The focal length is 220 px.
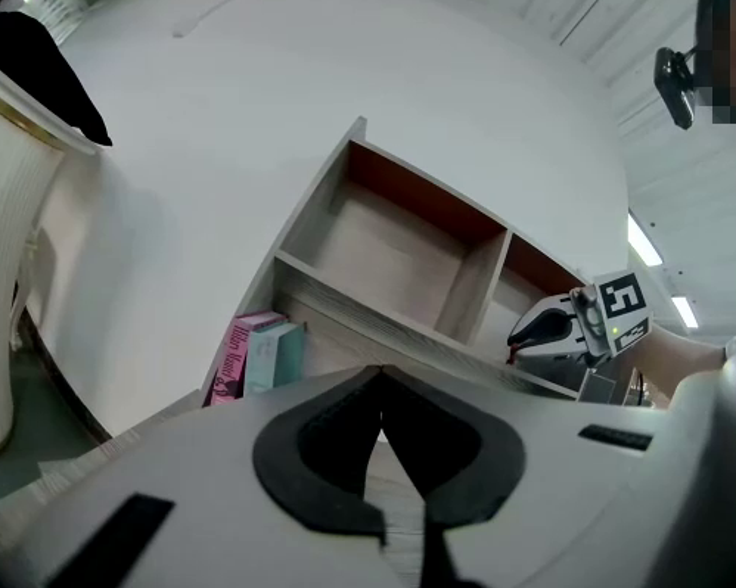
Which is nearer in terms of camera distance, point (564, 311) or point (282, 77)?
point (564, 311)

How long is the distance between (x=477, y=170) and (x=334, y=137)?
0.35m

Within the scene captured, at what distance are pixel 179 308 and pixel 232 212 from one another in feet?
0.76

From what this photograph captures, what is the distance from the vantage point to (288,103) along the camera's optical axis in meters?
0.41

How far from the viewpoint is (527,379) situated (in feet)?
1.06

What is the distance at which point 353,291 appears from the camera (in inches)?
11.74

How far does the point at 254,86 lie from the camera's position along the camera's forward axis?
39.9 centimetres

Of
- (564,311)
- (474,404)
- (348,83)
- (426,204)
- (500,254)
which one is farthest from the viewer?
(348,83)

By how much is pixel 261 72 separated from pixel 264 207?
433 mm

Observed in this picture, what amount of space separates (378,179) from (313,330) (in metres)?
0.31

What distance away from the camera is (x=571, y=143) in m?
0.50

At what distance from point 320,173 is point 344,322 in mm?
267

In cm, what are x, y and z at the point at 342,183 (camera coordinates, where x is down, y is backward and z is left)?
(-21.9, -40.6, 5.2)

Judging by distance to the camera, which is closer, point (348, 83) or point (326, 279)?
point (326, 279)

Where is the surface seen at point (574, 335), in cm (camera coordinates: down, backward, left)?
(6.5, -23.0, -27.1)

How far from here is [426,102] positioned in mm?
444

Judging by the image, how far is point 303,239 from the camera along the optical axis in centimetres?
36.9

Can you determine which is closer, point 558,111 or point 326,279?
point 326,279

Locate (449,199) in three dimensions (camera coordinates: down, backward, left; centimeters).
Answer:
(-15.5, -33.2, -13.5)

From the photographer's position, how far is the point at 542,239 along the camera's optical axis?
473 mm

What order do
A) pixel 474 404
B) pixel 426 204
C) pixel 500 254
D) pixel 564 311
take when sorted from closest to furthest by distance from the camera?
pixel 474 404
pixel 564 311
pixel 500 254
pixel 426 204

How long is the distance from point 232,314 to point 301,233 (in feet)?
0.72

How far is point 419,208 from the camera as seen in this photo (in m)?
0.41
